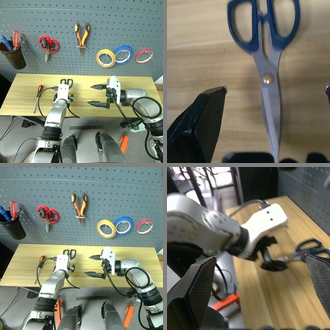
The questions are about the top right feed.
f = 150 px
distance camera to the spot at pixel 291,16 (cm):
16.0
the scissors at 266,58 depth estimate (cm):
15.4
further back: the spot at pixel 241,16 or the spot at pixel 297,92:
spot at pixel 241,16
lens-to-spot at pixel 289,35 distance (cm):
14.9
direct distance the scissors at 266,58–the spot at pixel 241,16 (cm):
6.4
the spot at pixel 273,109 depth (from camera) (cm):
13.8
viewer distance to the spot at pixel 239,125 (cm):
14.6
depth to the spot at pixel 255,85 (cm):
15.4
